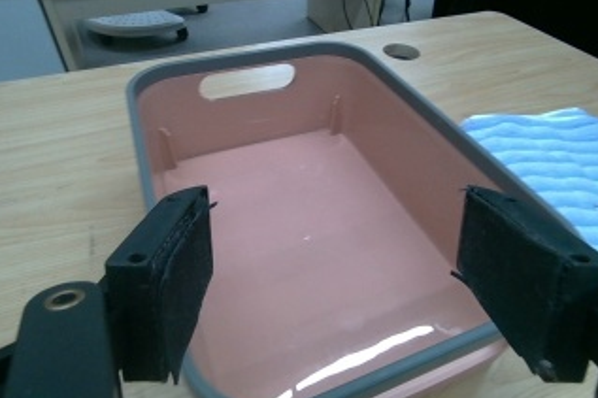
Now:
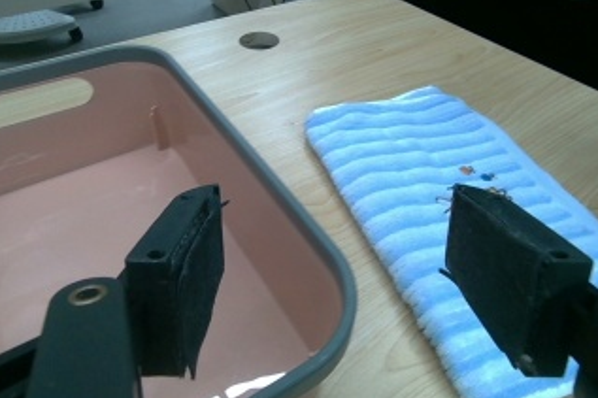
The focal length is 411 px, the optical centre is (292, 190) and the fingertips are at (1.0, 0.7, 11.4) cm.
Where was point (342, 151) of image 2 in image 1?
[500, 155]
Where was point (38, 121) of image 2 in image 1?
[250, 96]
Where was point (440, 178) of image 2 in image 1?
[595, 189]
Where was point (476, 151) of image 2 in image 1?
out of view
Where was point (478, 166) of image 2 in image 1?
out of view
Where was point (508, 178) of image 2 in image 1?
out of view
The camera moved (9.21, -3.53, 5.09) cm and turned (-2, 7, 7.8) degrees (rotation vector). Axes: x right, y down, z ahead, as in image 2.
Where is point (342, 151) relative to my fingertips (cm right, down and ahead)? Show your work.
In image 1: (500, 155)
Lens distortion: small
With the camera's turn undone = (500, 155) rotated by (2, -7, -7.8) degrees = (434, 119)
Disparity in x = 434 - 342 = 92 px
Pixels from centre = 434 - 292 = 142 px
Depth = (focal length * move right - pixels from centre * move ahead) / disparity = (411 * 9.21 - 142 * 5.09) / 92 = (3785.31 - 722.78) / 92 = 3062.53 / 92 = 33.3 cm
Right of the camera = (x - centre x) * depth / focal length = (342 - 292) * 33.3 / 411 = 4.1 cm
Down from the camera = (y - centre y) * depth / focal length = (151 - 190) * 33.3 / 411 = -3.2 cm
Offset = (right, down, depth) - fingertips = (4.1, -3.2, 33.3) - (1.0, 0.7, 11.4) = (3.1, -3.9, 21.9) cm
Between the fingers? no
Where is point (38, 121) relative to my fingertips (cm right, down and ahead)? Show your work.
In image 1: (250, 96)
Lens distortion: small
With the camera's turn undone = (250, 96) rotated by (2, -7, -7.8) degrees = (184, 89)
Disparity in x = 184 - 38 = 146 px
Pixels from centre = 184 - 292 = -108 px
Depth = (focal length * move right - pixels from centre * move ahead) / disparity = (411 * 9.21 - (-108) * 5.09) / 146 = (3785.31 - (-549.72)) / 146 = 4335.03 / 146 = 29.7 cm
Right of the camera ~ -18.6 cm
Down from the camera ~ -5.0 cm
Offset = (right, down, depth) - fingertips = (-18.6, -5.0, 29.7) - (1.0, 0.7, 11.4) = (-19.6, -5.7, 18.3) cm
Between the fingers? no
